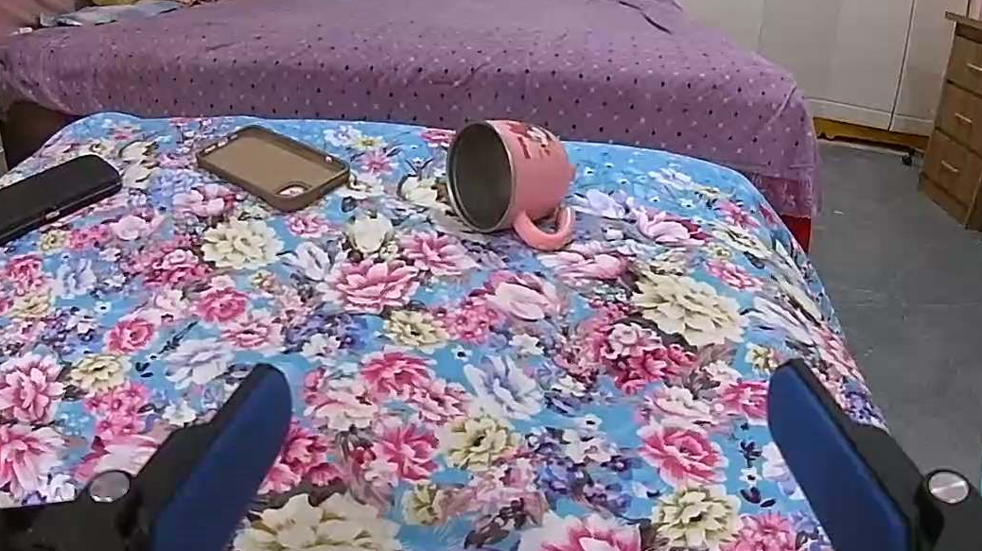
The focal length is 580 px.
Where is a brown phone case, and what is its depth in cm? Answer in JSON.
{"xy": [272, 166], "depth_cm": 46.3}
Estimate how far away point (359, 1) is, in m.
1.683
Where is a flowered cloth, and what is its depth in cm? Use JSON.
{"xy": [354, 329], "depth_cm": 30.0}
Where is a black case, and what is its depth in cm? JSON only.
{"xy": [41, 200], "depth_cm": 35.8}
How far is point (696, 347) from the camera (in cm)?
30.0
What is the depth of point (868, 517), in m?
0.065
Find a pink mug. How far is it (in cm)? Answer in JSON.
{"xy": [510, 188], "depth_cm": 37.6}
